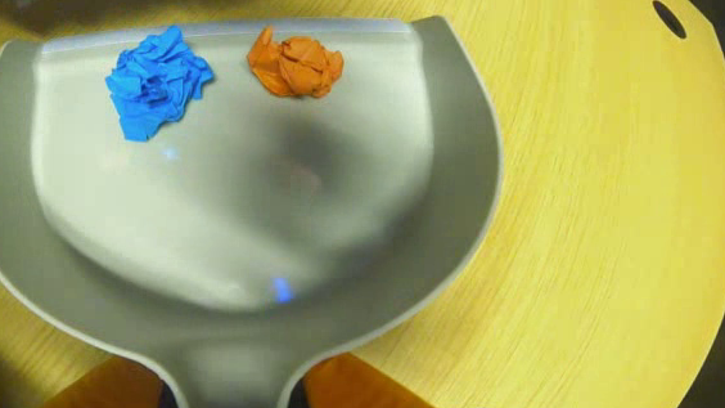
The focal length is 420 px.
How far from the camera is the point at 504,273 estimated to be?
0.615 ft

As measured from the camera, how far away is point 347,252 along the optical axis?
16.9 cm

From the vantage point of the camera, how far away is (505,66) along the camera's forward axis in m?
0.220

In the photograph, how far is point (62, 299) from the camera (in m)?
0.110

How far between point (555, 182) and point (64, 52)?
263 mm

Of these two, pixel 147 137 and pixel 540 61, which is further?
pixel 540 61

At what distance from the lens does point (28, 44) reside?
0.430 ft

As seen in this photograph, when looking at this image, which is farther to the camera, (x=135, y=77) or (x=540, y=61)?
(x=540, y=61)

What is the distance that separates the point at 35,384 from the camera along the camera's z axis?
4.91 inches

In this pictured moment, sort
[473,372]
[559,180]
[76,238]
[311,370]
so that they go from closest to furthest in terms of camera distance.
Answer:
[311,370] → [76,238] → [473,372] → [559,180]

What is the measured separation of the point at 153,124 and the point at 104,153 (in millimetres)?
27

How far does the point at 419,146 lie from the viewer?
0.185 m

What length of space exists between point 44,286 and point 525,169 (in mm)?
222

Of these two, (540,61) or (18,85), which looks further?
(540,61)

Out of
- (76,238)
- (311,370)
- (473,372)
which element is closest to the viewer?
(311,370)

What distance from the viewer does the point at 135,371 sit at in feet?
0.340

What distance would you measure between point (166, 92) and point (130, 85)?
0.016 meters

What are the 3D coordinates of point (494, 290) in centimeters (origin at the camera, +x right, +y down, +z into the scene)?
(6.4, 4.6, 18.4)

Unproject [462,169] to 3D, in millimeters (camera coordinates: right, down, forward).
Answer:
(42, -15, 168)

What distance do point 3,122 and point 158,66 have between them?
7.8 cm

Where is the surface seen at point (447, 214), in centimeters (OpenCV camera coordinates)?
(3.4, 0.5, 16.2)

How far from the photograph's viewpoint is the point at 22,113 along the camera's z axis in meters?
0.134

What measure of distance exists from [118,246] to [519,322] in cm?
18.7
